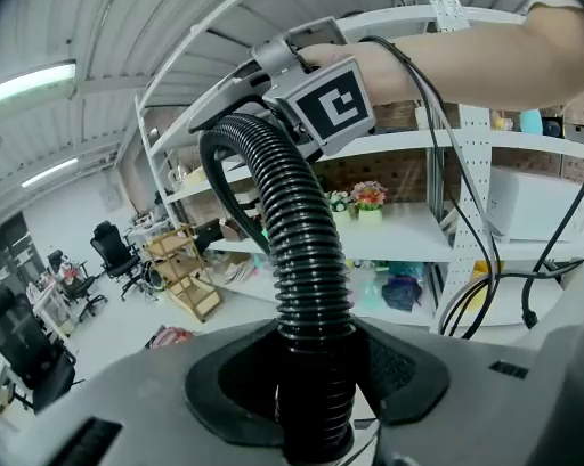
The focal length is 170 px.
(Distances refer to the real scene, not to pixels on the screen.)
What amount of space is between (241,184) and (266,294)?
1.09m

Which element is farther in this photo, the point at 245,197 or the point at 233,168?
the point at 245,197

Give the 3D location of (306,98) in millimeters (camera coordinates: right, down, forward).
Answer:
(8, -93, 102)

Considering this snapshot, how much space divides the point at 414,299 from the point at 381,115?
1112 millimetres

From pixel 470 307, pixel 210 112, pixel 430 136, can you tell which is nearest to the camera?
pixel 210 112

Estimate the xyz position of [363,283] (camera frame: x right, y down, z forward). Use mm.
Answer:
(363, 261, 823)

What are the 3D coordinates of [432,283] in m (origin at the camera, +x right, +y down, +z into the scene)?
(0.840, 0.306, 0.821)

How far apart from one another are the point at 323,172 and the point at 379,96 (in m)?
1.20

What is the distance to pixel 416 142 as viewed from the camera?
0.40 metres

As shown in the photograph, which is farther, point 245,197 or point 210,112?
point 245,197

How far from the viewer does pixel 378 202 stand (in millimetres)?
757

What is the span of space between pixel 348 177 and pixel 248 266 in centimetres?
110.8

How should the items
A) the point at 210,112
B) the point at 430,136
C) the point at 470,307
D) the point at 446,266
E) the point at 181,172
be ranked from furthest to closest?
the point at 181,172 → the point at 446,266 → the point at 470,307 → the point at 430,136 → the point at 210,112

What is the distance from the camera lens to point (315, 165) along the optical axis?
4.131 feet

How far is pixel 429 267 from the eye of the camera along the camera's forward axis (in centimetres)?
93.5

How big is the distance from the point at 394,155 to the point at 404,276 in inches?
30.79

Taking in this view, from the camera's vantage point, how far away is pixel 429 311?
68.9cm

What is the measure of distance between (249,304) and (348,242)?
1.05 metres

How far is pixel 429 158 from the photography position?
2.590ft

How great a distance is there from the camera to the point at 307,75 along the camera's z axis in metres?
0.10

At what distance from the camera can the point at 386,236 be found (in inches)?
28.29

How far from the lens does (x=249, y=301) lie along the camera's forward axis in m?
1.44

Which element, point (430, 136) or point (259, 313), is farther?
point (259, 313)
